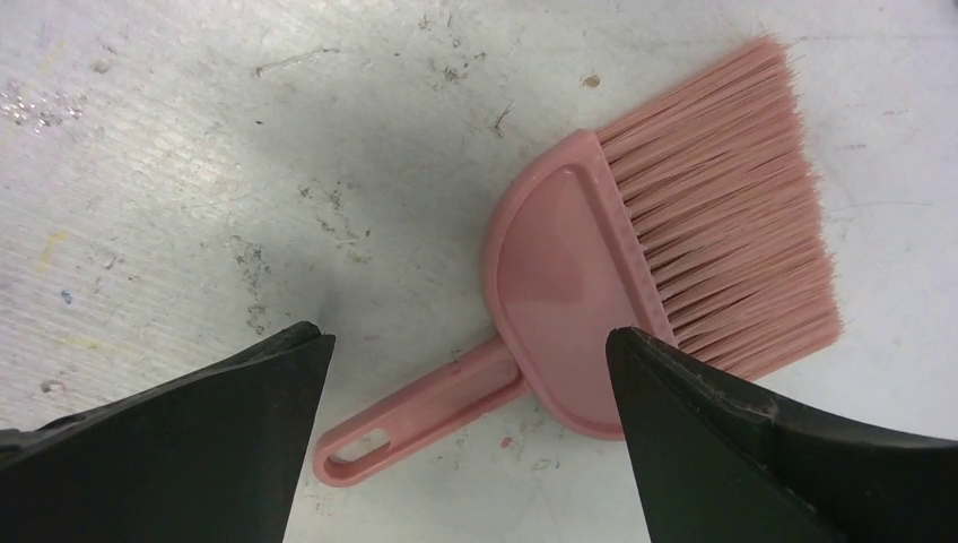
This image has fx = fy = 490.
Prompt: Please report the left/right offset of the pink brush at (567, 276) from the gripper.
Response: Right: 1.3 in

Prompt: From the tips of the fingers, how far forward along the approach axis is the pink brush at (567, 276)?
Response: Around 0.9 in

